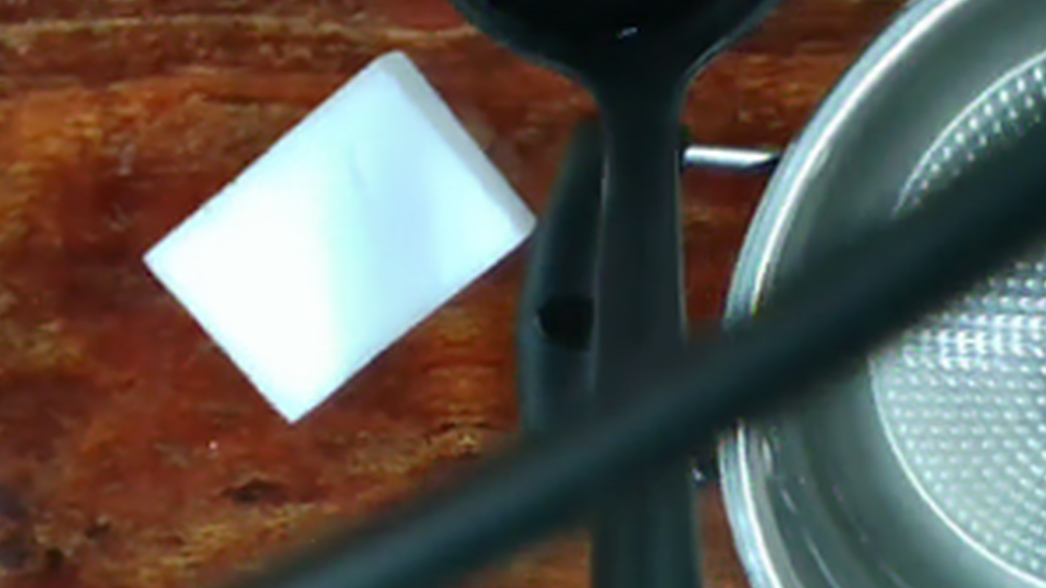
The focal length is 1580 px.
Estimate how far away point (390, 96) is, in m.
0.48
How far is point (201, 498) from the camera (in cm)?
54.7
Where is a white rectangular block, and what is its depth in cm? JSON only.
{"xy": [365, 215], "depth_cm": 48.7}
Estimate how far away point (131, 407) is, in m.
0.54
